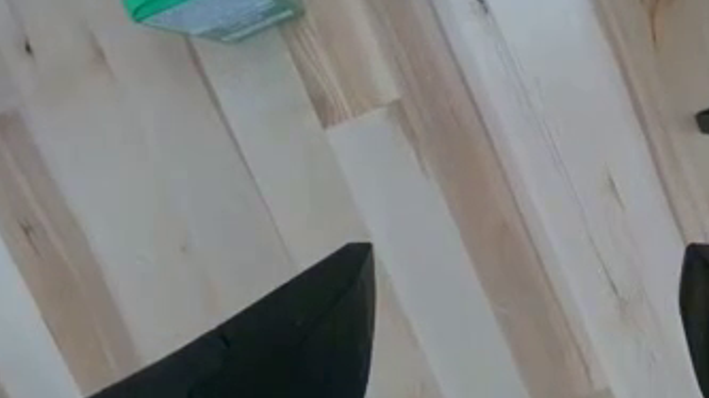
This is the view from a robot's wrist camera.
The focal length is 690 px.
Of the two, the spot at x=335, y=115 and the spot at x=271, y=356, the farther is the spot at x=335, y=115.
The spot at x=635, y=109 sits 35.0 cm from the camera.
The z-distance from the camera to the spot at x=252, y=333 is 7.7 cm.
The scene depth at the spot at x=697, y=279 is 9.3 cm.
